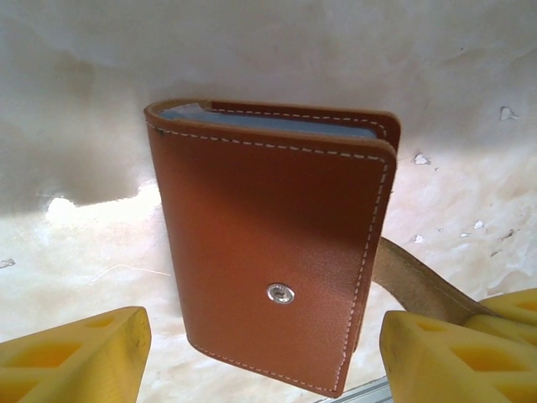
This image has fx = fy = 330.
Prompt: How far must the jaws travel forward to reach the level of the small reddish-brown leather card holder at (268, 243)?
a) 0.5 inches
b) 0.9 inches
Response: a

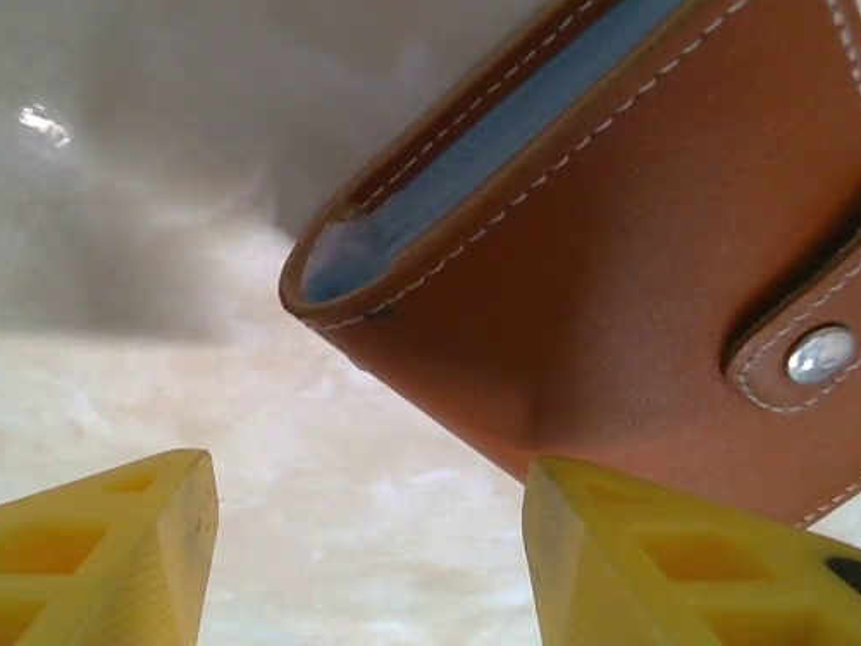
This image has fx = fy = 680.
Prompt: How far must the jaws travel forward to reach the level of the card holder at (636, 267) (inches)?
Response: 0.2 inches

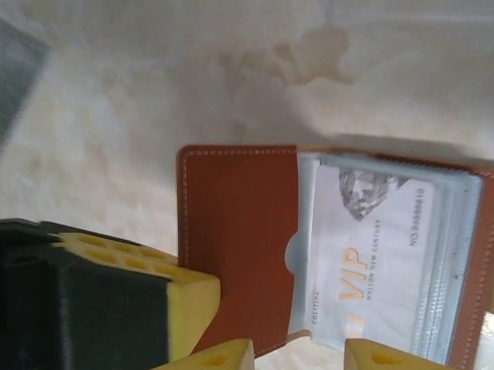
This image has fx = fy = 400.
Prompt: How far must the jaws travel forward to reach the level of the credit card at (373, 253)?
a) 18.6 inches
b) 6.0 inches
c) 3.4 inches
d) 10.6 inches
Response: c

